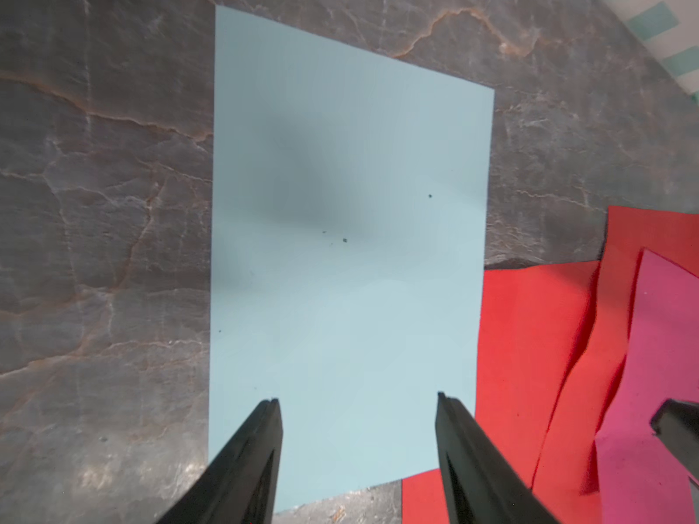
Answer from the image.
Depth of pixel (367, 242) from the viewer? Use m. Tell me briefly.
In this image, the depth of pixel (367, 242) is roughly 0.149 m.
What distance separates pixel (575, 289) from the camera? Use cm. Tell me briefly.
In this image, the depth of pixel (575, 289) is roughly 20.9 cm.
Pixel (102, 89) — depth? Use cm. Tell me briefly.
From the lens, pixel (102, 89) is about 10.6 cm away.
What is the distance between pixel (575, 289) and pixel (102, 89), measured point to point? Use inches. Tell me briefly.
Straight-line distance, pixel (575, 289) to pixel (102, 89): 11.2 in.
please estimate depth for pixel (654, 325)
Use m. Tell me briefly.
Seen from the camera, pixel (654, 325) lies at a depth of 0.245 m.
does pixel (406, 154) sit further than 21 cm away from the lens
No.
